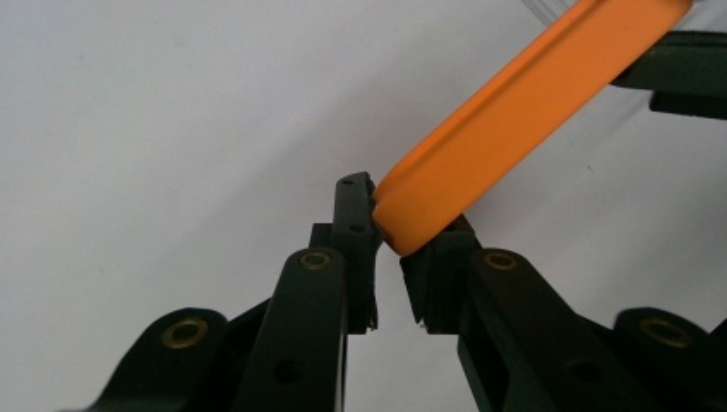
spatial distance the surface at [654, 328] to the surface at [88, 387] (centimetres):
28.7
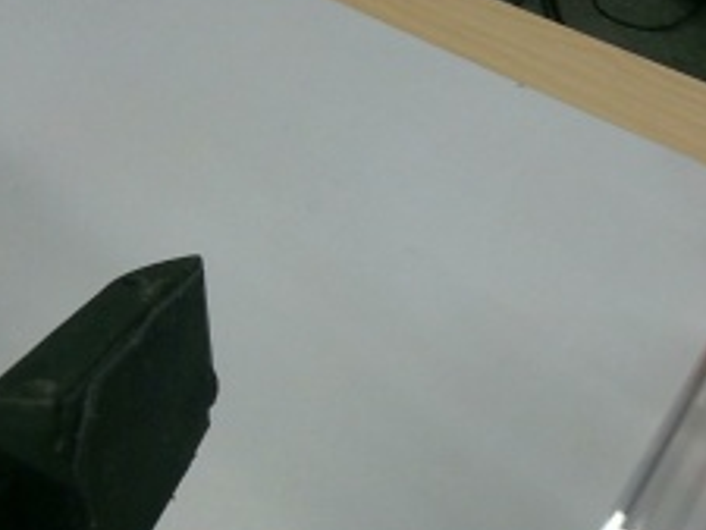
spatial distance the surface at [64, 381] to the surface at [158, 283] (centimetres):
2.0
